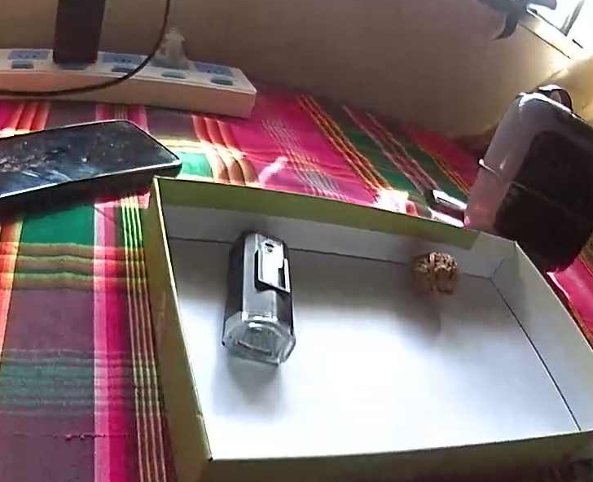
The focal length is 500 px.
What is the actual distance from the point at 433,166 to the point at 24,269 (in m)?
0.422

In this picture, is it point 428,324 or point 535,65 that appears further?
point 535,65

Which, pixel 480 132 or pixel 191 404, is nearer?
pixel 191 404

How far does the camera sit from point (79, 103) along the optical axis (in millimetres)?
365

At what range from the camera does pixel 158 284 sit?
0.192 metres

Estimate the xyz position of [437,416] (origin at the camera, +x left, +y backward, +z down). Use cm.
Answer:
(-6.6, -21.3, 7.6)

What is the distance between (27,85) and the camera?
1.131 ft

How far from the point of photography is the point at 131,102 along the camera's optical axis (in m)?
0.385

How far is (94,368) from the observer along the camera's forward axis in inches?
6.71

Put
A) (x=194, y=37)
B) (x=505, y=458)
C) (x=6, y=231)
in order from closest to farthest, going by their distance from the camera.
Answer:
(x=505, y=458)
(x=6, y=231)
(x=194, y=37)

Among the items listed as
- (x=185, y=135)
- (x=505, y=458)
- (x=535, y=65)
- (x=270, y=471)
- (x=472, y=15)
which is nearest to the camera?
(x=270, y=471)

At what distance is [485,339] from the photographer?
279mm

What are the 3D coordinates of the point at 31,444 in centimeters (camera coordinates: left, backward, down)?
(8.6, -13.6, 6.3)

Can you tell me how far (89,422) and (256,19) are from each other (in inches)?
19.27

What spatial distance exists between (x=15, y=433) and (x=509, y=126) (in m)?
0.366

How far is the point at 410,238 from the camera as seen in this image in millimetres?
294

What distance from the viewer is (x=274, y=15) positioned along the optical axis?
1.735ft

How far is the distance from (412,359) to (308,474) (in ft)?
0.379

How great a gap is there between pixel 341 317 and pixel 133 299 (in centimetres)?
9.9

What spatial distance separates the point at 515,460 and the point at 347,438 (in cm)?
7.6

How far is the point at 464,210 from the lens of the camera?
41.6cm

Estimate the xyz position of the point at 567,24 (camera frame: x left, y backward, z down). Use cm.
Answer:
(-39.1, -60.1, -33.5)
